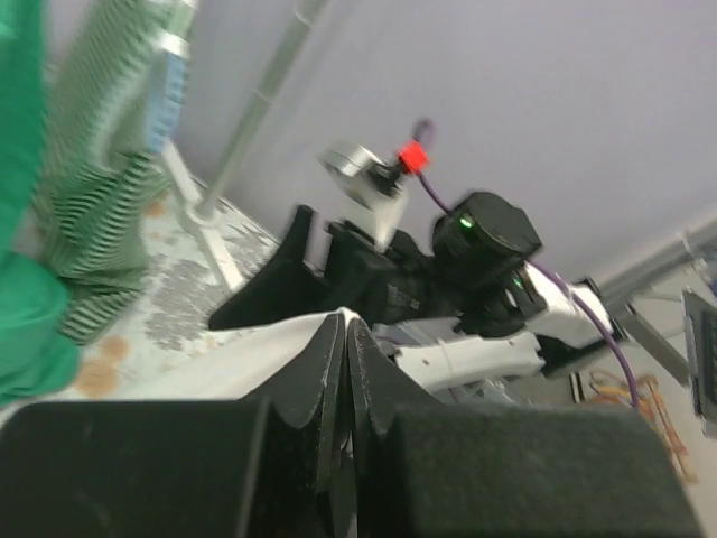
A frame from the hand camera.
(1) What is the distance between the camera and point (461, 20)? Answer in centimetres. Just the number.
Solution: 56.9
(2) At what distance from the camera does point (170, 232) appear? Answer in centimetres. Just the number.
Solution: 66.0
(3) Along the viewing direction, how far away is point (261, 26)? Answer in centimetres. Just the number.
Solution: 63.4
(4) From this vantage point, how far off is point (229, 164)? Answer in centimetres. Just the number.
Solution: 60.5
(5) What distance separates point (372, 150) from the camera? Answer in centimetres. Just the number.
Solution: 69.8
(6) If you measured from the camera, would point (564, 259) or point (691, 142) be closer?
Solution: point (691, 142)
